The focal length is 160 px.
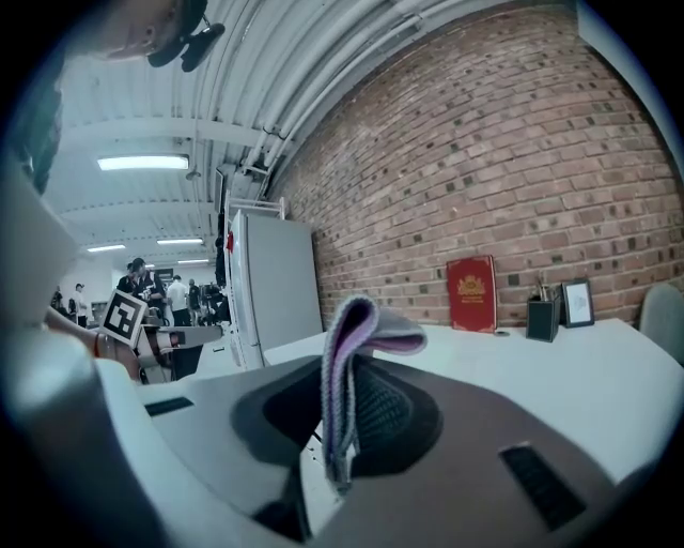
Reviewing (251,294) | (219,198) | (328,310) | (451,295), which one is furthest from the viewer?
(219,198)

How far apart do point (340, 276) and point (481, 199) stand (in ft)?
3.006

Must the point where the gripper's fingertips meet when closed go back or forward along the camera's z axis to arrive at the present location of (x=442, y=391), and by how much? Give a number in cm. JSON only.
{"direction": "back", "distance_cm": 5.1}

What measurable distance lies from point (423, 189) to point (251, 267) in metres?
1.043

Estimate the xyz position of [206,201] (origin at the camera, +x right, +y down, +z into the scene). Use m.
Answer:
(-2.818, -1.483, 2.517)

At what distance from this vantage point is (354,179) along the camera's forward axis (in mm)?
978

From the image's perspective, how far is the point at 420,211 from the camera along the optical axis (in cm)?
68.6

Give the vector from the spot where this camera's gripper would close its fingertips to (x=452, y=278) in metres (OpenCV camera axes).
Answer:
(0.429, -0.036, 0.456)

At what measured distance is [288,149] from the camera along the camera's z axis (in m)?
1.711

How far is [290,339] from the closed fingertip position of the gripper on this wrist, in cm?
107.1

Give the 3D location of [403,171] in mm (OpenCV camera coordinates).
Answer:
(302, -531, 723)

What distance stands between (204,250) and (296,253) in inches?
160.66

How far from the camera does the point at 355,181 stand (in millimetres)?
971

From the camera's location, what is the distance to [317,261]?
133.4 cm

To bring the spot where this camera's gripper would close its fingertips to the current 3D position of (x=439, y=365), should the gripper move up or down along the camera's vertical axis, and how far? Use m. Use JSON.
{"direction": "down", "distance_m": 0.193}

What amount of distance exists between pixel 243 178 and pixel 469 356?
111.17 inches

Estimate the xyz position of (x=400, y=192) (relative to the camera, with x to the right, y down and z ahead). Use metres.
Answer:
(0.285, -0.424, 0.753)

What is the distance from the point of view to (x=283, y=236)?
43.25 inches

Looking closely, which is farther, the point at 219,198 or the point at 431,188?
the point at 219,198

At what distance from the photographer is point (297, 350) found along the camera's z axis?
615 millimetres

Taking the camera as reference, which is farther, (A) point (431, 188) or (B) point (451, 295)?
(A) point (431, 188)

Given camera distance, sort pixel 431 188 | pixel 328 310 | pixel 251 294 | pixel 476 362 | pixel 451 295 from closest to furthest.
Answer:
1. pixel 476 362
2. pixel 451 295
3. pixel 431 188
4. pixel 251 294
5. pixel 328 310

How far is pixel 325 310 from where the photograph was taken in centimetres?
129.9

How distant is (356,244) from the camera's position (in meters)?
1.001

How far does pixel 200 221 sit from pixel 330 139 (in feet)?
12.385

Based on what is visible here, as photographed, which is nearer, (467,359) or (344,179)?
(467,359)

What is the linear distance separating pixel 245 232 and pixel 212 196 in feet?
9.239
